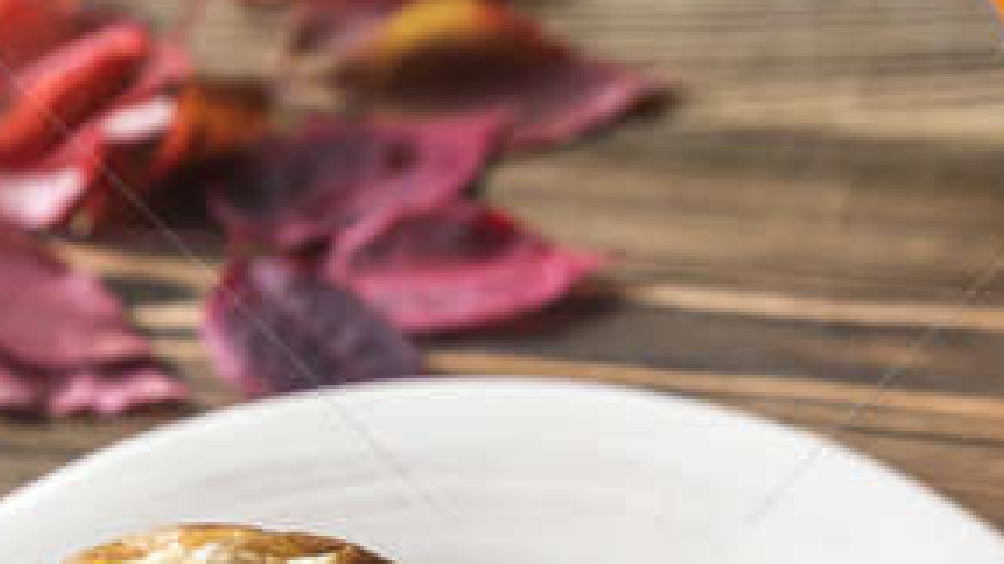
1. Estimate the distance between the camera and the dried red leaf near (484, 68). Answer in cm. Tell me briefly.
58.8 cm from the camera.
